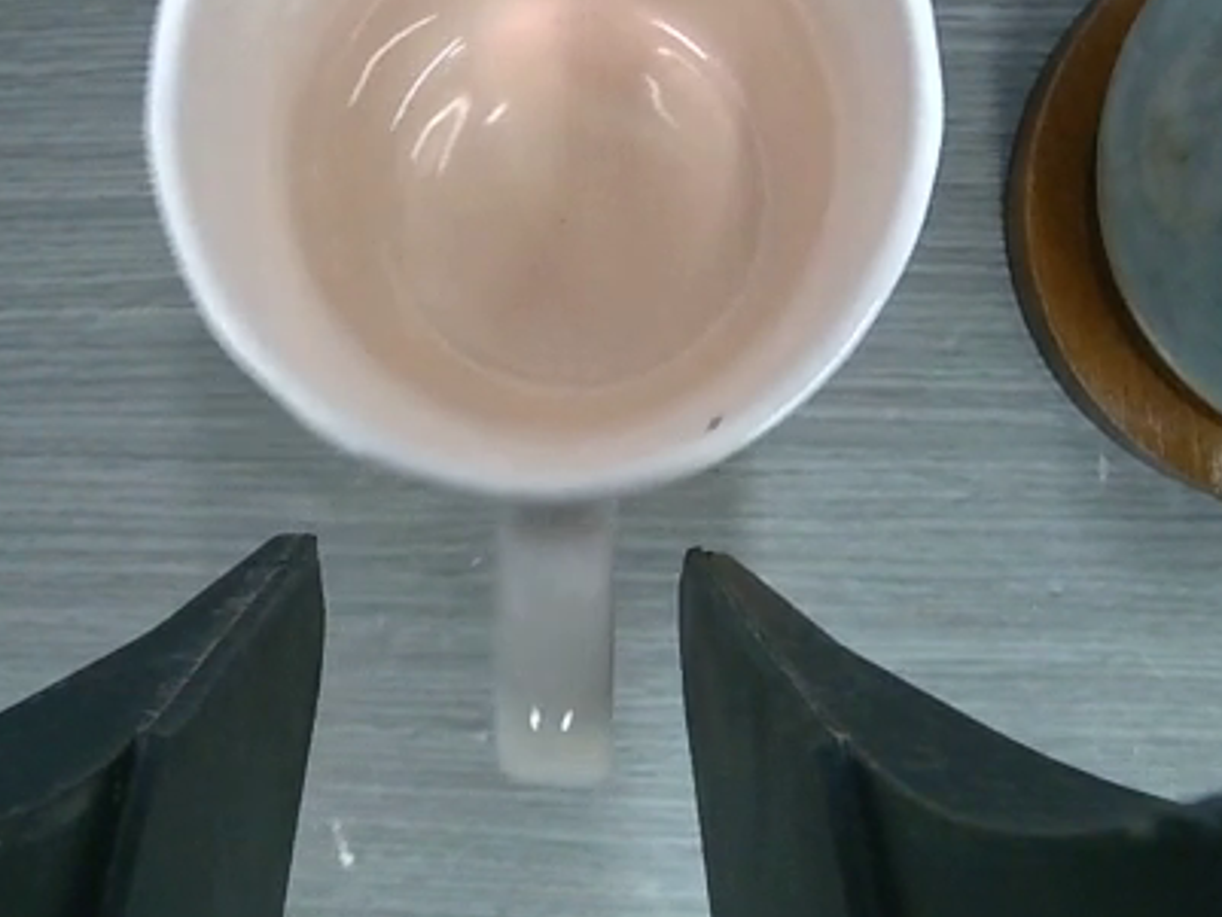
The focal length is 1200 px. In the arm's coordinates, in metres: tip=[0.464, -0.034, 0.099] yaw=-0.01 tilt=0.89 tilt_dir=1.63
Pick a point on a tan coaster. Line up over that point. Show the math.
Tan coaster: pixel (1098, 351)
Going straight down, the gripper lands at: (494, 566)
Gap right in the image ≈ 0.098 m
Gap up in the image ≈ 0.032 m
Image right, in the arm's axes = (cos(yaw), sin(yaw)) = (cos(-0.01), sin(-0.01)) = (1.000, -0.010)
Image up, in the arm's axes = (-sin(yaw), cos(yaw)) = (0.010, 1.000)
Move = gap right × image right + gap up × image up = 0.098 × (1.000, -0.010) + 0.032 × (0.010, 1.000) = (0.098, 0.031) m
Goal = tip + move = (0.464, -0.034) + (0.098, 0.031) = (0.562, -0.003) m
Length of the move = √(0.098² + 0.031²) = 0.103 m
Lined up to begin with (within 0.02 m)? 0.103 ≥ 0.02, so no
